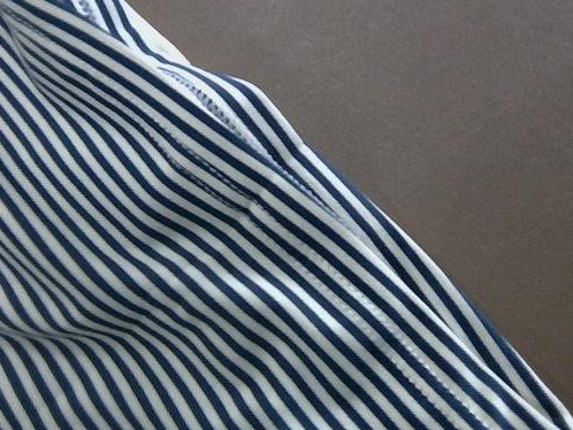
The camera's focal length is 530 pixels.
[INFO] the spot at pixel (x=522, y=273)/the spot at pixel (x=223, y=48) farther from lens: the spot at pixel (x=223, y=48)
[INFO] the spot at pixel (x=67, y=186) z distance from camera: 188 mm
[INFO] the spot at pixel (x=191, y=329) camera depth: 176 mm
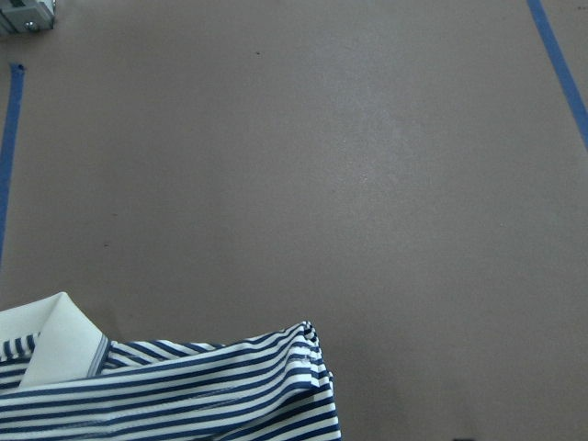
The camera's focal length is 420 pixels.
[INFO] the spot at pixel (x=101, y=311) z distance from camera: 260 mm
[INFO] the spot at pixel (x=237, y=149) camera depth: 295 mm
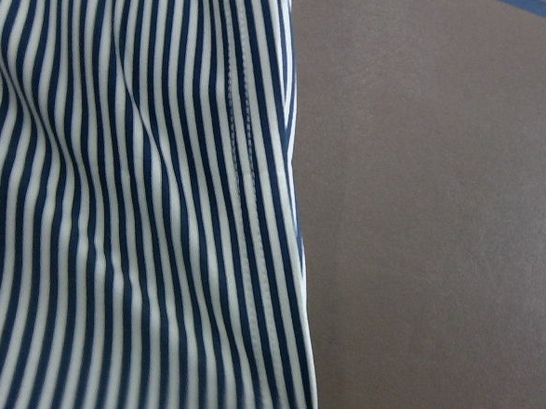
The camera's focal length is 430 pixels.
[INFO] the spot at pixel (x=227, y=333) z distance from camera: 159 mm
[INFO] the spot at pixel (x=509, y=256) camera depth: 195 mm
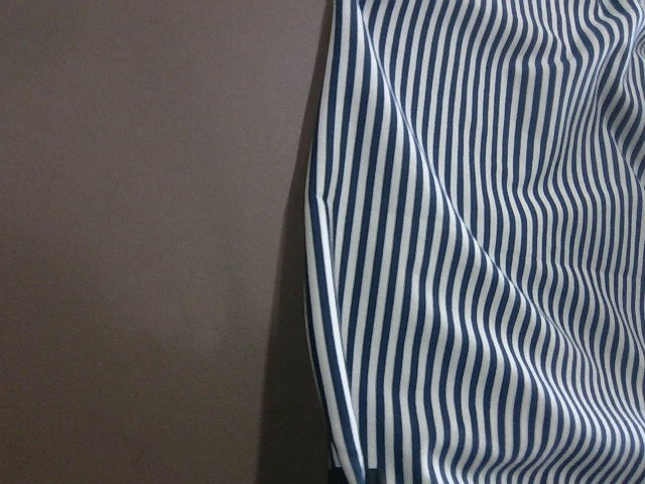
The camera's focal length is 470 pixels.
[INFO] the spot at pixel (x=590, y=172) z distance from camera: 231 mm
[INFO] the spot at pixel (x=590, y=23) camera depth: 238 mm
